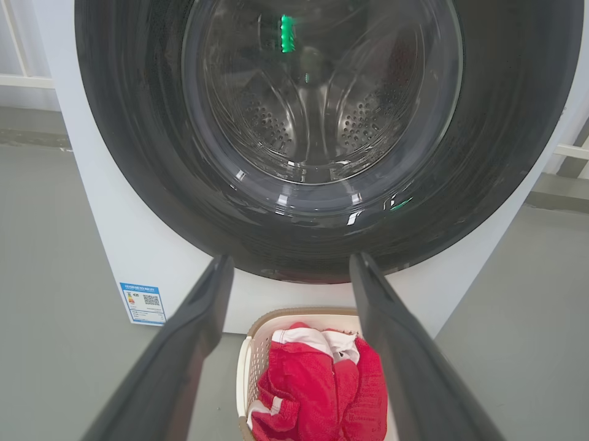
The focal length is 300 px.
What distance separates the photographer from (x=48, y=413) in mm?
477

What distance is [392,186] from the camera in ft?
1.31

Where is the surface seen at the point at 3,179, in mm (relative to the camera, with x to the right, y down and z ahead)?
(-1031, -144, 1007)

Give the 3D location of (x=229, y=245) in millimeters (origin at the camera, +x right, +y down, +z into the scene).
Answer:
(-91, 35, 421)

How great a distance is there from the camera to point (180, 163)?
1.218 ft

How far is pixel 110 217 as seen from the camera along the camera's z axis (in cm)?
45.3

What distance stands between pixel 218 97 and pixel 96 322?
553mm

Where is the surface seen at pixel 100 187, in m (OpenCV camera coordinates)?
(-0.277, -0.047, 0.420)

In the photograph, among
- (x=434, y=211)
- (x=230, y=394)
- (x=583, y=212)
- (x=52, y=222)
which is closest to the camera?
(x=434, y=211)

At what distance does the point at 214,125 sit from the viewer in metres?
0.39

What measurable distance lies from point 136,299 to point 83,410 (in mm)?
192

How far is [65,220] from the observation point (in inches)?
34.30

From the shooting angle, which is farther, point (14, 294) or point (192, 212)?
point (14, 294)

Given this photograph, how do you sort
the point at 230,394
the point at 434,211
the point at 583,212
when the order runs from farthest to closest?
the point at 583,212 → the point at 230,394 → the point at 434,211

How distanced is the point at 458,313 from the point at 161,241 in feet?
2.27

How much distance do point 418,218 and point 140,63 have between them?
373mm

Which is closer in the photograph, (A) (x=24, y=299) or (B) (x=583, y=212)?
(A) (x=24, y=299)

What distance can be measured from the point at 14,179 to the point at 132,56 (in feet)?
3.57

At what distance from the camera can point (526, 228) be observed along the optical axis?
109.8 centimetres

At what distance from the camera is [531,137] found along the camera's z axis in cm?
30.8

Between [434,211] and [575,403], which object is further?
[575,403]

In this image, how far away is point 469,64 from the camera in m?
0.29

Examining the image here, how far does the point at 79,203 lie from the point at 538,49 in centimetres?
114.5
